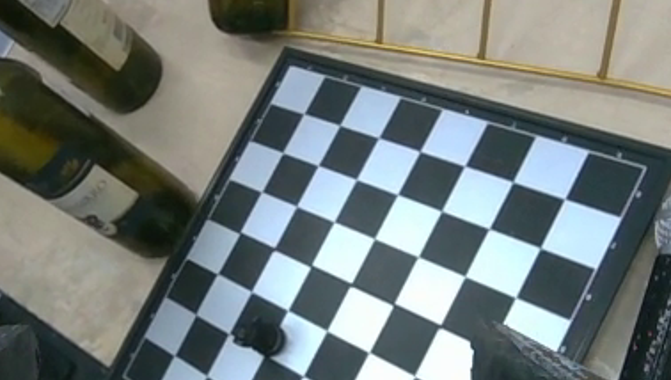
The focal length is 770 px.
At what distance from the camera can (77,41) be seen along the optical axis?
2.087 ft

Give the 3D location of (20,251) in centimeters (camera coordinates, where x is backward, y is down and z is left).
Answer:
(-71.7, 5.9, 30.5)

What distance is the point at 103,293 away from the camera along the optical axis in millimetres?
653

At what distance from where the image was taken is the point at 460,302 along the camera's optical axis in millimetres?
507

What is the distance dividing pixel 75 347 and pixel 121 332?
2.03 inches

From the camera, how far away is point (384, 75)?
0.601m

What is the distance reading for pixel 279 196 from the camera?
596mm

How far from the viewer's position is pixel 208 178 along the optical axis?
0.656 meters

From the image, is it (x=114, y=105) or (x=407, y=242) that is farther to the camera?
(x=114, y=105)

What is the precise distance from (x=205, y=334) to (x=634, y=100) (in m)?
0.342

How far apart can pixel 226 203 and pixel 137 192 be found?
7.2 cm

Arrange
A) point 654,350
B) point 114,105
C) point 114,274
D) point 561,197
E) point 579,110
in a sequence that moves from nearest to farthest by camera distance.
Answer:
point 654,350, point 561,197, point 579,110, point 114,274, point 114,105

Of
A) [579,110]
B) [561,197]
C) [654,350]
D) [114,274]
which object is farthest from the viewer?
[114,274]

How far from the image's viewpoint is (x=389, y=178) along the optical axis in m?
0.562

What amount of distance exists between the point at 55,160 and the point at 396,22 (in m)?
0.293

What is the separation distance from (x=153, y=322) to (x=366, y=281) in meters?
0.180

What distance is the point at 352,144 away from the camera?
587mm

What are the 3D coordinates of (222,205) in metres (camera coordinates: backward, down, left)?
(-0.614, 0.012, 0.092)

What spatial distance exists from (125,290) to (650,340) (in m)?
0.410

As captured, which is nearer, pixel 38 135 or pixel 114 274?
pixel 38 135

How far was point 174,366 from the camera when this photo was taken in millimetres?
574

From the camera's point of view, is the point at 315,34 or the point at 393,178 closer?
the point at 393,178

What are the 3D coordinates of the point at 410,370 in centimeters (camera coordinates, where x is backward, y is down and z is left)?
(-50.1, 11.7, -4.8)
